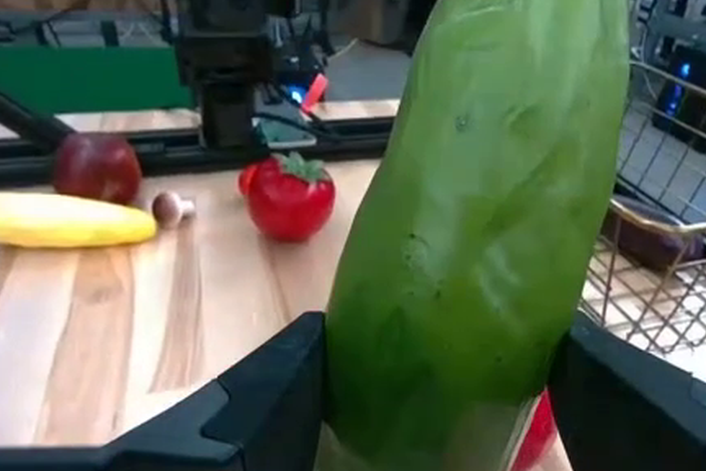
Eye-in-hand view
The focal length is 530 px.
Suppose the left side of the image were blacked out. Would the green cucumber at [468, 252] be hidden? Answer in JSON. Answer: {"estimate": "no"}
Advising a photographer using on-camera flash on two matching objects: which risks being underexposed, the green cucumber at [468, 252] or the red tomato at [290, 187]? Answer in JSON. Answer: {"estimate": "the red tomato"}
If a crop box centered on the green cucumber at [468, 252] were slid until it was centered on the red tomato at [290, 187], would it slide left or right? Answer in JSON. Answer: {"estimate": "left"}
